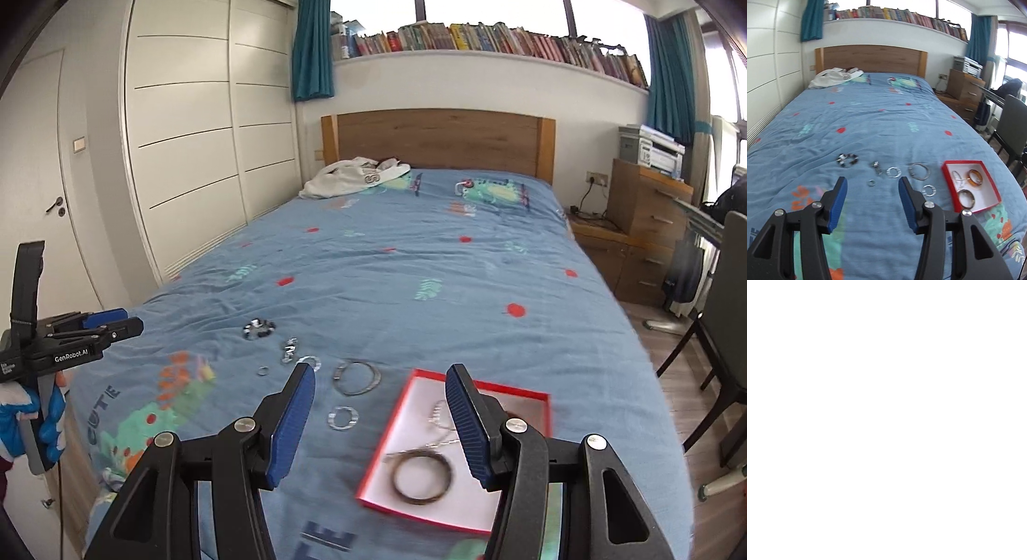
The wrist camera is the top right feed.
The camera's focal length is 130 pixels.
Checking the spot at pixel (833,94) against the spot at pixel (821,67), the farther from the camera turns out to be the spot at pixel (821,67).
The photo places the spot at pixel (898,88) at a depth of 1291 mm.
The estimated depth of the spot at pixel (952,216) from the camera is 70 mm.
The spot at pixel (848,55) lies at roughly 1458 mm from the camera.
The spot at pixel (905,135) and the spot at pixel (821,67) sit about 1663 mm from each other.
